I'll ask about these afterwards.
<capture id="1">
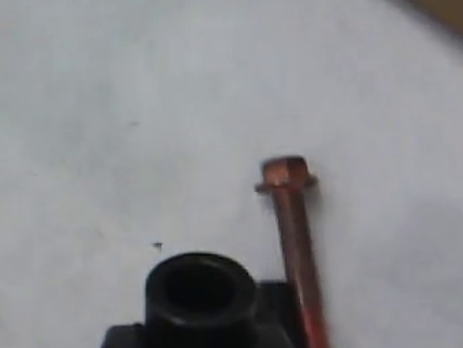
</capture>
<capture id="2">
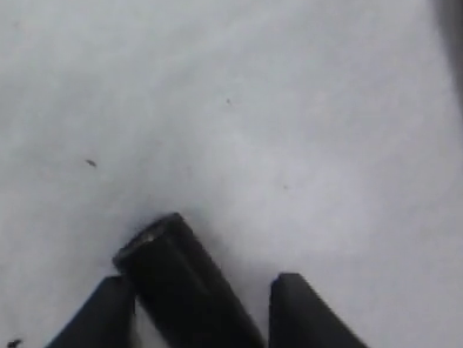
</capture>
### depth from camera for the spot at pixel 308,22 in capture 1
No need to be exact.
approx. 213 mm

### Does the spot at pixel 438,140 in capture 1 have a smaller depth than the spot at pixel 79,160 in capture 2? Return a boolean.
false

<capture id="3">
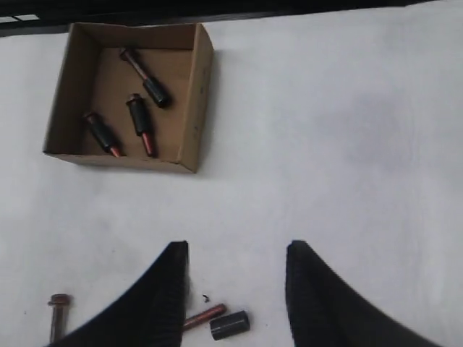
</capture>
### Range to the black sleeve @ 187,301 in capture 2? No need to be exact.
approx. 106 mm

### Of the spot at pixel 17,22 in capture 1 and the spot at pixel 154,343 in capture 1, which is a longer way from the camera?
the spot at pixel 17,22 in capture 1

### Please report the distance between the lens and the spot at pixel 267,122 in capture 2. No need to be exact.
approx. 129 mm

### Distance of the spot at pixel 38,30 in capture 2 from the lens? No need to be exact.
approx. 117 mm

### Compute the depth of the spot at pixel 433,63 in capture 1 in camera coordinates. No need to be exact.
approx. 208 mm

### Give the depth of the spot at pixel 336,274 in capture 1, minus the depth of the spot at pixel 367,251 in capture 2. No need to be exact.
66 mm

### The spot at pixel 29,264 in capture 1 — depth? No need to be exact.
approx. 215 mm

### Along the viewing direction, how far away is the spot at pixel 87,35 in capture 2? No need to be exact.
approx. 119 mm

